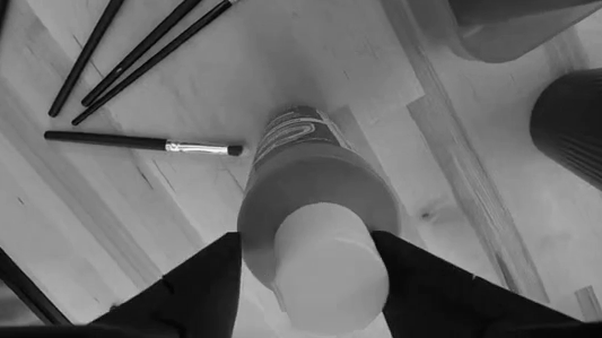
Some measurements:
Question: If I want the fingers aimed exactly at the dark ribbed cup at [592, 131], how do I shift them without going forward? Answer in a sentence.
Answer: Slide 0.136m to the right and 0.021m up.

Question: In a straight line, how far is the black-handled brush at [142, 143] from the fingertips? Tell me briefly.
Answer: Around 0.171m, I'd say.

